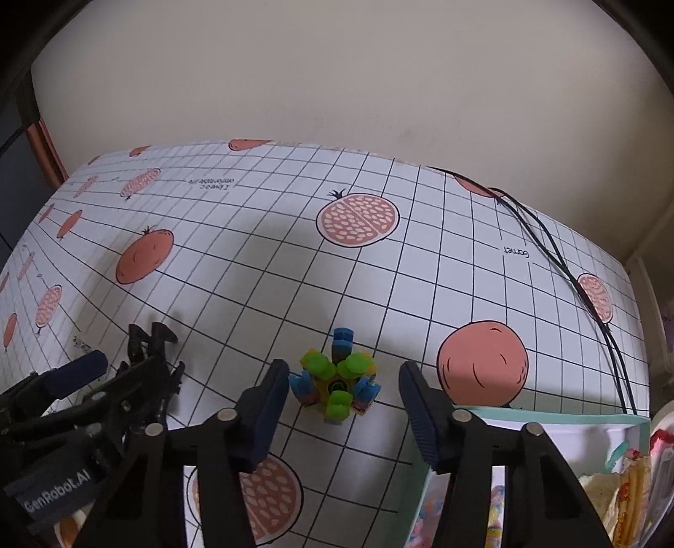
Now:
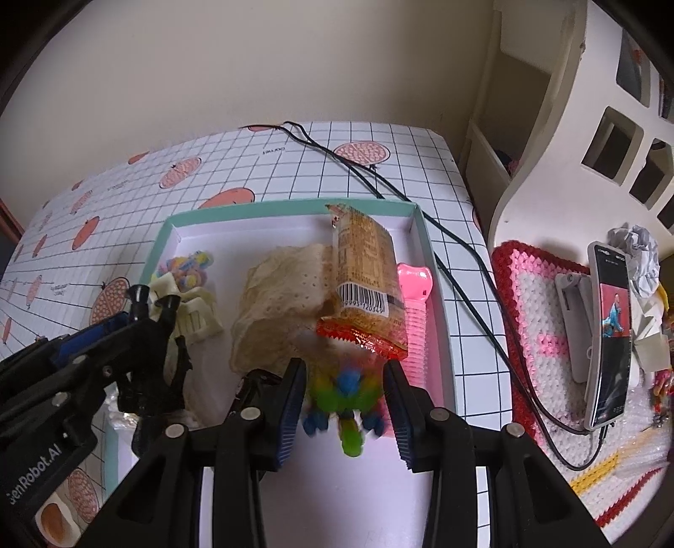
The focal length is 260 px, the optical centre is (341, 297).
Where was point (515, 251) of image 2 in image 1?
[657, 438]
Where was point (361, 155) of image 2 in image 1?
[597, 303]
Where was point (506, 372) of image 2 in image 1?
out of view
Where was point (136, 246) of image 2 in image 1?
hidden
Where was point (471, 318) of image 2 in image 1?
out of view
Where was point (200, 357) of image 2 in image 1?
out of view
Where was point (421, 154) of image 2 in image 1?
[626, 310]
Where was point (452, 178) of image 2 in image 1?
[642, 350]
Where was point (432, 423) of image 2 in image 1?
on the gripper
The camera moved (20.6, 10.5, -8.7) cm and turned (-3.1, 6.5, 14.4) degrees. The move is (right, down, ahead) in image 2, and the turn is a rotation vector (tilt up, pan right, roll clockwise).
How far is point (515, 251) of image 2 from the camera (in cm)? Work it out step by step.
Same point in image 1: (657, 438)
Lens distortion: too large to triangulate
Estimated depth ≈ 20.3 cm
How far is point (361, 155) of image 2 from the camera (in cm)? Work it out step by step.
Same point in image 1: (597, 303)
Lens distortion: too large to triangulate
Estimated depth ≈ 27.9 cm
